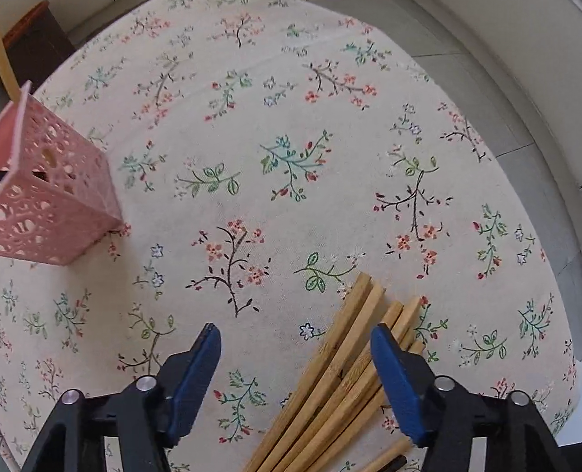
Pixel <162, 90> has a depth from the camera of 7.5 inches.
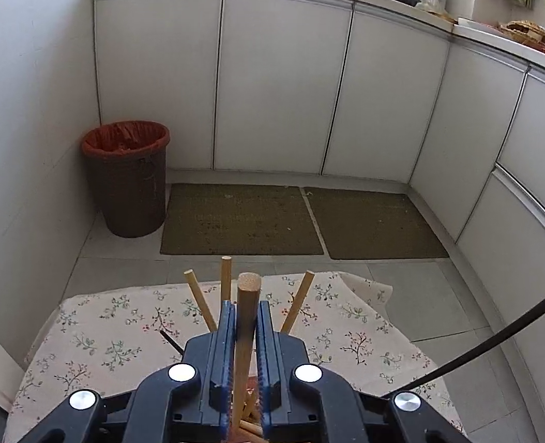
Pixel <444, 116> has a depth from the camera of 39.6 inches.
